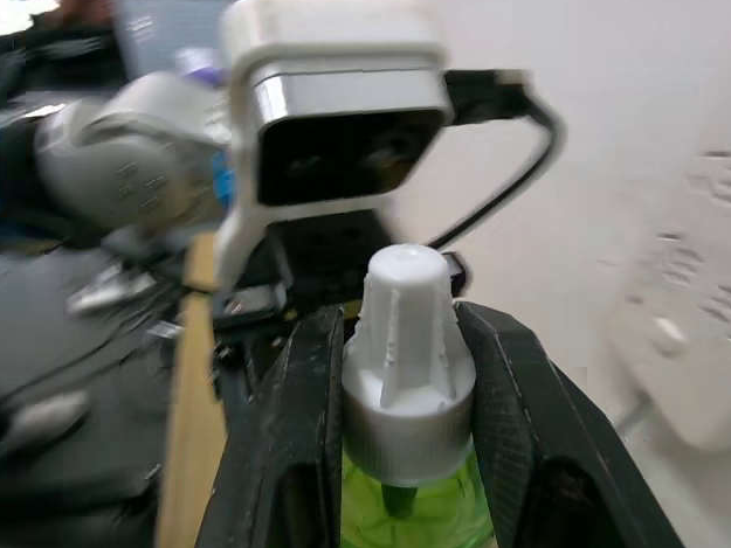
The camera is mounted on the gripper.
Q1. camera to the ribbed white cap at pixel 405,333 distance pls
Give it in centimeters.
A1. 7.6 cm

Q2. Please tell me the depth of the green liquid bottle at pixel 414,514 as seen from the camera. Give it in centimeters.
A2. 10.2 cm

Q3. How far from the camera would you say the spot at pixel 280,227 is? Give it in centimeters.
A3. 14.2 cm

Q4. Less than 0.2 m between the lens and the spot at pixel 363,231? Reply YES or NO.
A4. YES

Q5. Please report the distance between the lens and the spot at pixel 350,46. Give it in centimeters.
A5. 9.9 cm

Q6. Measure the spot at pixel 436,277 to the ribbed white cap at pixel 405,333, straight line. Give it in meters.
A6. 0.011 m

